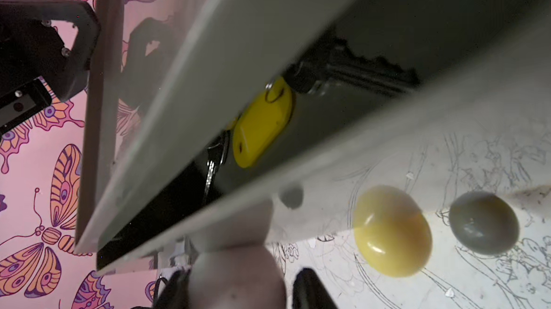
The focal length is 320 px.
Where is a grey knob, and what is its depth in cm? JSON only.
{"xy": [483, 222], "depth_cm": 15.6}
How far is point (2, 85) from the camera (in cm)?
18.1
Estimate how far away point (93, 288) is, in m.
0.703
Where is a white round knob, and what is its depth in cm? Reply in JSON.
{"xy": [237, 299], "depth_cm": 7.7}
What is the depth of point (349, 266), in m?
0.275
